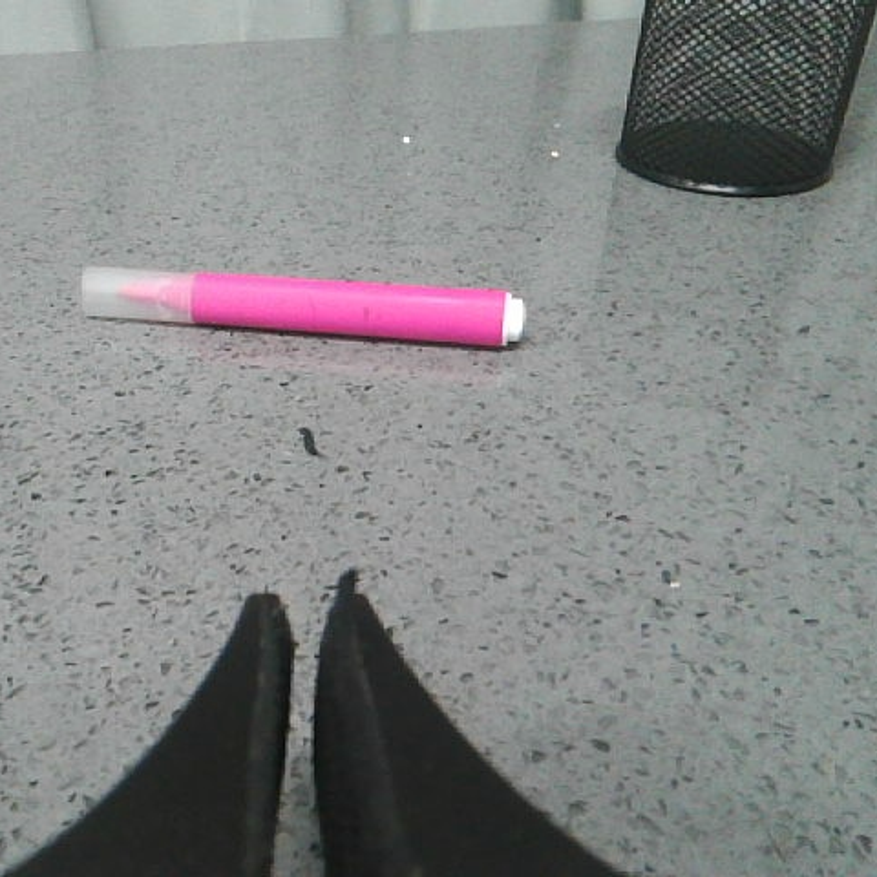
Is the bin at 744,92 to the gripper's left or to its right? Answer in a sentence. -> Compared with the jaws, the bin at 744,92 is off to the right.
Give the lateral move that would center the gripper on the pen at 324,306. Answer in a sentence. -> Relative to the jaws, the side-to-side position of the pen at 324,306 is 0.8 cm to the right.
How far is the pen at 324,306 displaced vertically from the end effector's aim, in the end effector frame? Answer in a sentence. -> In the gripper's frame, the pen at 324,306 sits relative to its pointing line, up or down, at 0.7 cm up.
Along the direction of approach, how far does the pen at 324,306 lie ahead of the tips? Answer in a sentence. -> For the fingertips to be even with the pen at 324,306, the arm must advance 15.6 cm.
